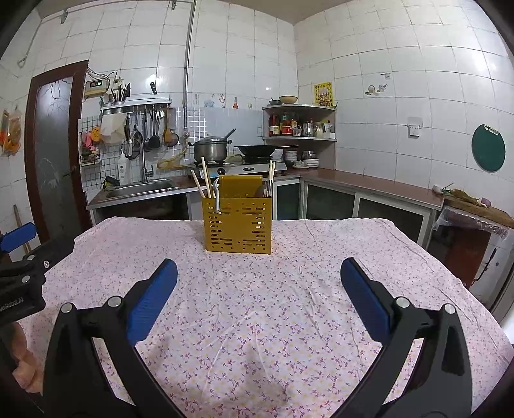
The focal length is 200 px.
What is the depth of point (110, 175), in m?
1.249
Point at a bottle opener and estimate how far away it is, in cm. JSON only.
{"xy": [217, 196], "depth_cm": 40.8}
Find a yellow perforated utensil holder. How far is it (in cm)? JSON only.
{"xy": [238, 224], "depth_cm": 42.3}
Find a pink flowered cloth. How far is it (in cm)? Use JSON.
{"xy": [289, 289], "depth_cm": 31.6}
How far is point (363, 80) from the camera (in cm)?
136.3
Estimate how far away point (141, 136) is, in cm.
119.0
